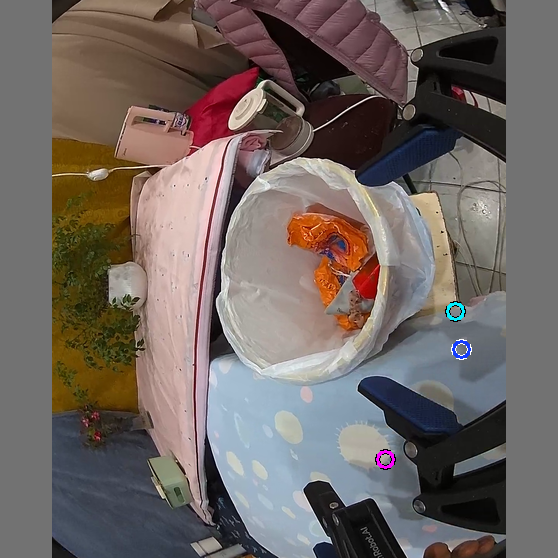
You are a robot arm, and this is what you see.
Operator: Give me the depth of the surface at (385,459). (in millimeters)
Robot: 164
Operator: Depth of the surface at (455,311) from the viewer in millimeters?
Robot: 265
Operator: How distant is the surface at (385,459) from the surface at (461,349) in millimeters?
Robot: 131
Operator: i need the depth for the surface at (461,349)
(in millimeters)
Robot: 150
